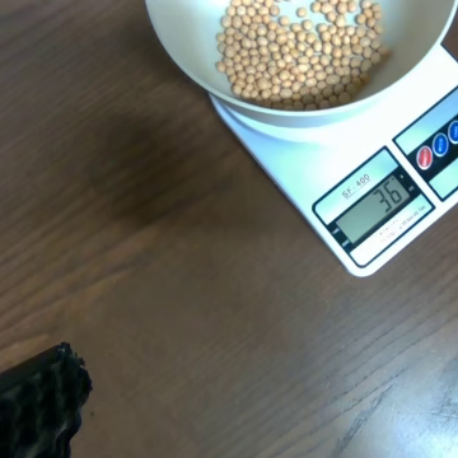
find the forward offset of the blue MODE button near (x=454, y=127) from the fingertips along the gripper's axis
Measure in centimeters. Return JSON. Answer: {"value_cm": 22.0}
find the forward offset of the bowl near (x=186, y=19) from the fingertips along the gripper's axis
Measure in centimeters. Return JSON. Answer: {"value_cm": 21.5}
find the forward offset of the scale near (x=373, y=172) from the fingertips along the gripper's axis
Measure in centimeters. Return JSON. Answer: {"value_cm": 20.4}
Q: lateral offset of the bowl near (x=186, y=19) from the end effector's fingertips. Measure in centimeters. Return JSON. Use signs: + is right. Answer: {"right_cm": -6.0}
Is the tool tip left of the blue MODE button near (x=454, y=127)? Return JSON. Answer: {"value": true}
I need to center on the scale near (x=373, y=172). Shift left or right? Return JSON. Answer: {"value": "right"}
